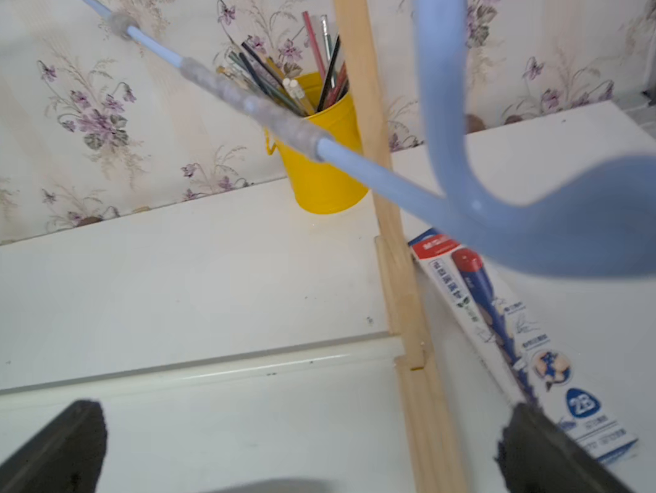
Any idea how wide the pencil box is? [cm]
=> 4.8 cm
Give me the depth of the pencil box. [cm]
=> 27.4 cm
